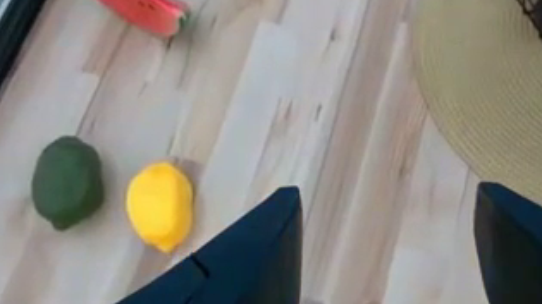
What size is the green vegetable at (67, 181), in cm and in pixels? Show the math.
Real size ≈ 6.3 cm
Opposite edges: (38, 211), (96, 153)
Size in pixels = √((96 - 38)² + (211 - 153)²) = 82 px
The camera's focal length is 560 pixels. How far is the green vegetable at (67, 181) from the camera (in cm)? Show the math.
Depth = focal length × real size / size in pixels = 560 × 6.3 / 82 = 43.0 cm
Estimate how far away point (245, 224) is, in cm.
8.6
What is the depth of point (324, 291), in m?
0.444
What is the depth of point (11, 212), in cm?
48.9
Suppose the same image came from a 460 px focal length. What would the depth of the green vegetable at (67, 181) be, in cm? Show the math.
Depth = focal length × real size / size in pixels = 460 × 6.3 / 82 = 35.3 cm
